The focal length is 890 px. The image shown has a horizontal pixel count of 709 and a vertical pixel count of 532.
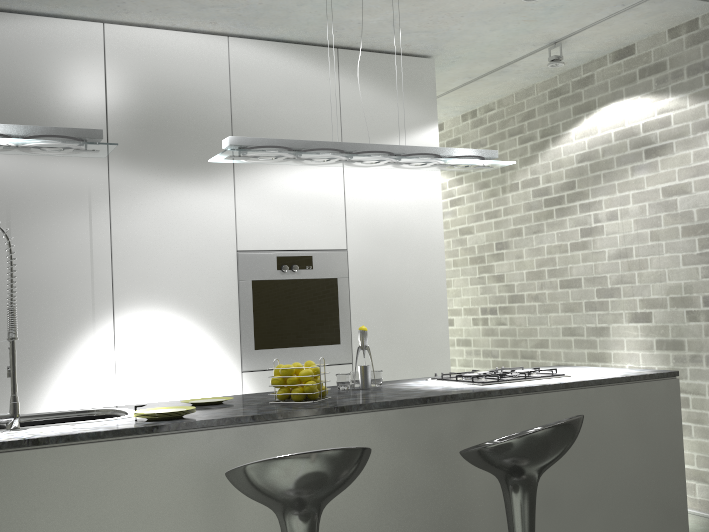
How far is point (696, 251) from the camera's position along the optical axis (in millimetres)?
5236

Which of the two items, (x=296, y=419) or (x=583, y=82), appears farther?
(x=583, y=82)

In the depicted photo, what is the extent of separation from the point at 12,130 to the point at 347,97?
2.45 meters

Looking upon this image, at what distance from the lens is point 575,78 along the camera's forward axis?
6230mm

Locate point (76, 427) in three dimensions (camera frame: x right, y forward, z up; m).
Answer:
(-0.95, 3.10, -0.55)

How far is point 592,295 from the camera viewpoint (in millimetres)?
6106

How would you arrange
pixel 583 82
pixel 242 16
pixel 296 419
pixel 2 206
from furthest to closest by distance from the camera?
pixel 583 82 → pixel 242 16 → pixel 2 206 → pixel 296 419

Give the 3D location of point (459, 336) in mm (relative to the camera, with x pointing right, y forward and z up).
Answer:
(919, 7706, -616)

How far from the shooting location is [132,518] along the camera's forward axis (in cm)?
299

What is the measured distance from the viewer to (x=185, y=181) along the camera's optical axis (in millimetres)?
5089

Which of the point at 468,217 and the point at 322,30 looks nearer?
the point at 322,30

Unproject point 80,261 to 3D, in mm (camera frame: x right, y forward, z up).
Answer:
(-1452, 4817, 24)

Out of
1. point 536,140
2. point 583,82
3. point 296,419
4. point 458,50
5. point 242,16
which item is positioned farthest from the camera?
point 536,140

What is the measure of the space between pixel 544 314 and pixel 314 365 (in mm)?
3388

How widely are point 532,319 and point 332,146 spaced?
3.17 metres

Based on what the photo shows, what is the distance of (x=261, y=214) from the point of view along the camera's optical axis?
17.3 feet

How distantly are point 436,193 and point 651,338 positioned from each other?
167 centimetres

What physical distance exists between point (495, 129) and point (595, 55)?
4.35 feet

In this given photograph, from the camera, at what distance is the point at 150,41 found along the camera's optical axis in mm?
5059

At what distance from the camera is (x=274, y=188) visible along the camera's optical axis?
5.31 metres

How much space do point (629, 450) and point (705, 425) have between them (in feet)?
5.12

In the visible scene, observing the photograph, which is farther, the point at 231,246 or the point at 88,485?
the point at 231,246

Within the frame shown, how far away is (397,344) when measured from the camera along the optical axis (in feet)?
18.3
